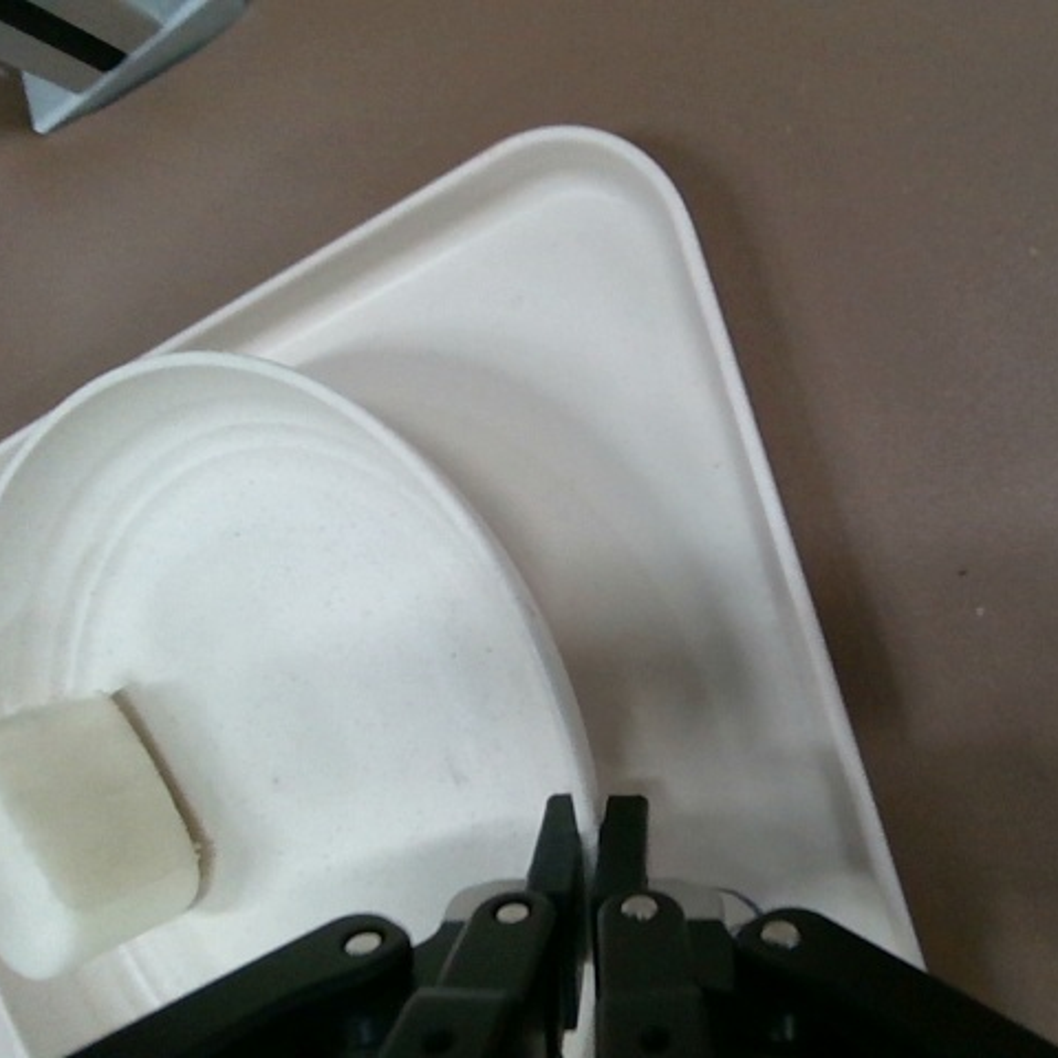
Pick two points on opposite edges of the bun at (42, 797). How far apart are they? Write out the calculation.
Actual size ≈ 5.8 cm
Opposite edges: (2, 718), (118, 943)
Size in the image = √((118 − 2)² + (943 − 718)²) = 253 px
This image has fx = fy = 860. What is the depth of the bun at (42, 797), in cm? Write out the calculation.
Distance = focal length × actual size / size in the image = 860 × 5.8 / 253 = 19.7 cm
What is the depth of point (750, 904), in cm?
15.9
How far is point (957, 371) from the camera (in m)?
0.150
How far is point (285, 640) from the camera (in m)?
0.198
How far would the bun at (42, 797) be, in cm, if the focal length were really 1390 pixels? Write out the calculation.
Distance = focal length × actual size / size in the image = 1390 × 5.8 / 253 = 31.9 cm
